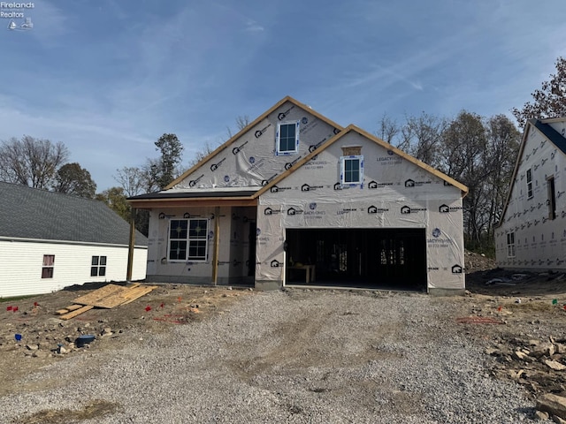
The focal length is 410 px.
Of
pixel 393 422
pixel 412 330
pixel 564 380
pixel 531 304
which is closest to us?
pixel 393 422

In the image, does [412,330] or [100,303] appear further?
[100,303]

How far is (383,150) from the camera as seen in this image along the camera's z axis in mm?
13391

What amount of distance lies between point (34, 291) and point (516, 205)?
82.9ft

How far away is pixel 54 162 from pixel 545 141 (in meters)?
46.8

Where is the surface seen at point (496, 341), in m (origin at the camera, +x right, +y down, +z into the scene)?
(3.87, 2.35, 7.38)

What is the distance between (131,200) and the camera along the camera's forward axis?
15930 mm

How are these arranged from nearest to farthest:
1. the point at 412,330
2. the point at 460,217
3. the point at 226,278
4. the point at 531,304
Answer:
1. the point at 412,330
2. the point at 531,304
3. the point at 460,217
4. the point at 226,278

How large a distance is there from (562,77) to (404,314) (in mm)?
29628

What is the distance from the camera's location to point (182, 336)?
29.0 ft

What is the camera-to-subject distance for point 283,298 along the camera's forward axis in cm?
1251

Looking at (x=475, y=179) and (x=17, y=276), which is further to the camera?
(x=475, y=179)

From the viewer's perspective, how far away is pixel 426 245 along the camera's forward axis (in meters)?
12.6

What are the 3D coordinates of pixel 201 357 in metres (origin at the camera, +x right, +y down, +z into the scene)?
(-1.51, 2.69, 7.52)

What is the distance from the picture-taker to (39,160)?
44.9 m

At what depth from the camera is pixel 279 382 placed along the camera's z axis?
5984 millimetres

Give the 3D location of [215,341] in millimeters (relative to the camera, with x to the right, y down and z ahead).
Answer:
(-1411, 2703, 8500)

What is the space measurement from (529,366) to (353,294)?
707 cm

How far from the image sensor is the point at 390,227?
43.2ft

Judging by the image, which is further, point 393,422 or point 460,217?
point 460,217

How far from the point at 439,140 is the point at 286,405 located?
36.2m

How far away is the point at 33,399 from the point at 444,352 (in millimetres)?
6372

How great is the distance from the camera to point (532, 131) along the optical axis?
18750 millimetres
